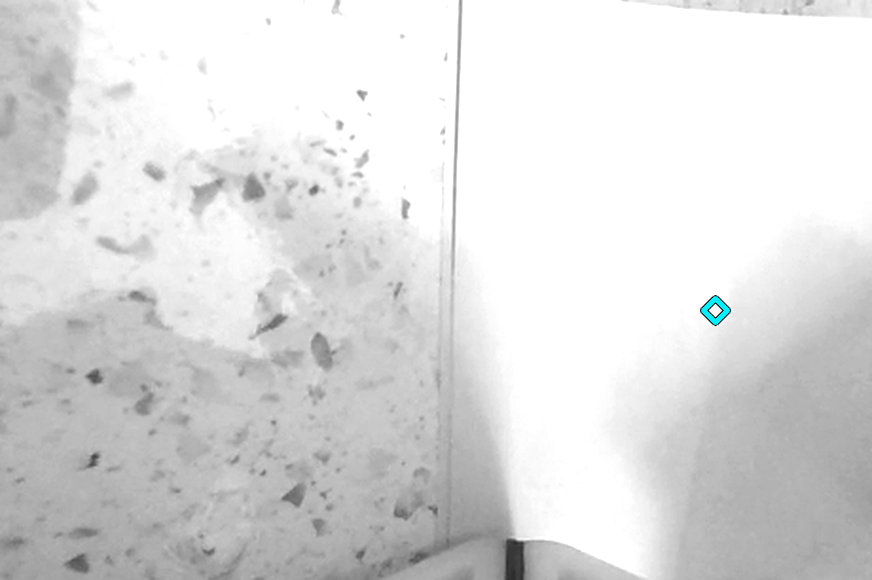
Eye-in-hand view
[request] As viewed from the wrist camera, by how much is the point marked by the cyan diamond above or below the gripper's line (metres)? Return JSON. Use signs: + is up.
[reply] {"up_m": 0.025}
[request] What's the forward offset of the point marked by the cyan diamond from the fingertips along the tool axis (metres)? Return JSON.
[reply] {"answer_m": 0.026}
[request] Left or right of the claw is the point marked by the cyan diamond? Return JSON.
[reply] {"answer": "right"}
